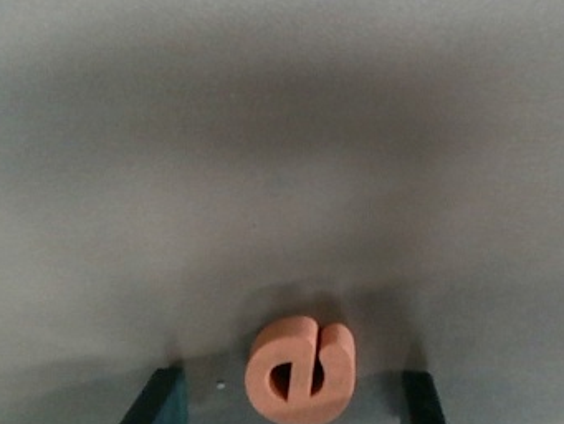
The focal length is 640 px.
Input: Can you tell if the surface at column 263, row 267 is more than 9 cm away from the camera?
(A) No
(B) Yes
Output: (B) Yes
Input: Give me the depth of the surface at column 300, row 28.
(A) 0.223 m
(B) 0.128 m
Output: (B) 0.128 m
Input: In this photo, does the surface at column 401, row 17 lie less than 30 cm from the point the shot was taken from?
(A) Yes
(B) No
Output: (A) Yes
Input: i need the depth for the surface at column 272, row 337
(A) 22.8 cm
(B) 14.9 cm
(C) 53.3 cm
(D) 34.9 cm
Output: (B) 14.9 cm
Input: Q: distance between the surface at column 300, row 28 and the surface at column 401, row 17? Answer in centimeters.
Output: 2.1 cm
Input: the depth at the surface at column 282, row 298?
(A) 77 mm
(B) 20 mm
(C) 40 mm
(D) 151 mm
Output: (D) 151 mm
